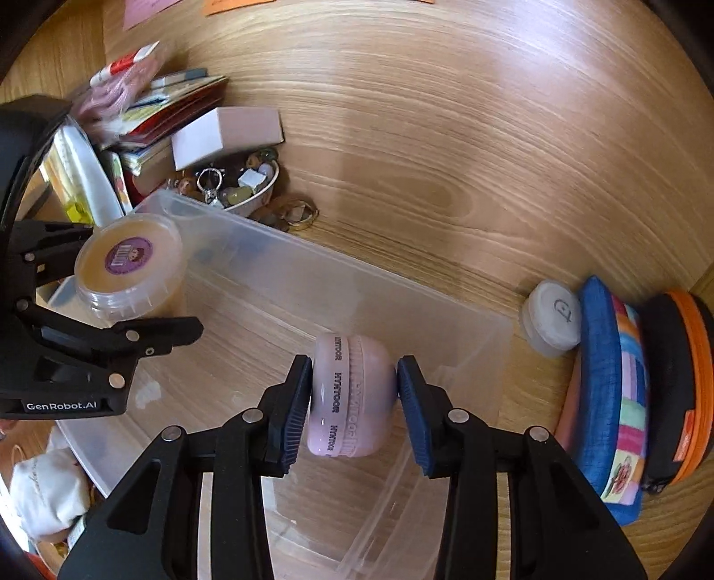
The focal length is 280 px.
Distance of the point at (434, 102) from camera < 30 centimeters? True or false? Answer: True.
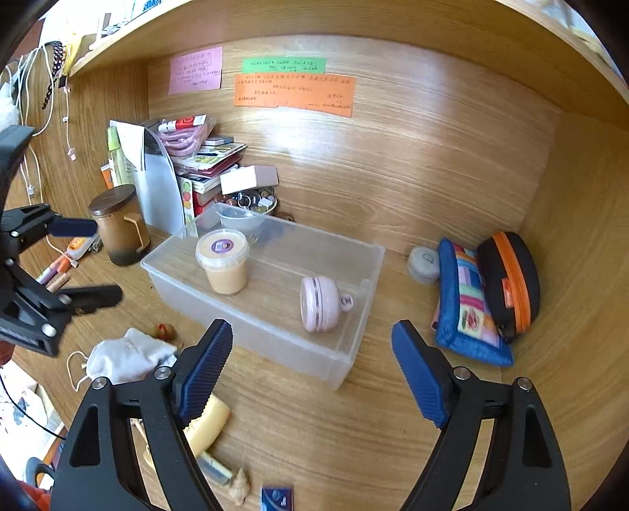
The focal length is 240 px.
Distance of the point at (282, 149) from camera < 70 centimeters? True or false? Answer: True.
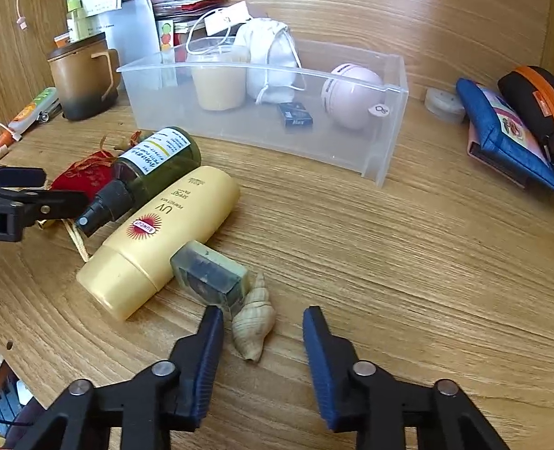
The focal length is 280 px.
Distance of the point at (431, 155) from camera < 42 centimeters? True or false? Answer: True.
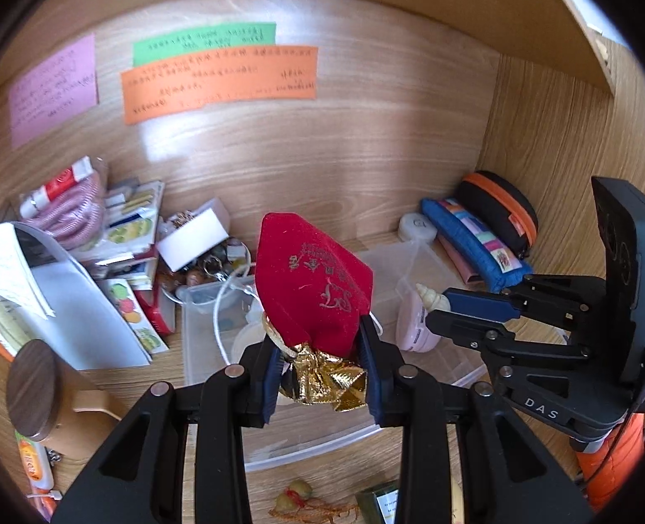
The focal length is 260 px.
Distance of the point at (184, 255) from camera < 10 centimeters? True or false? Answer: False.
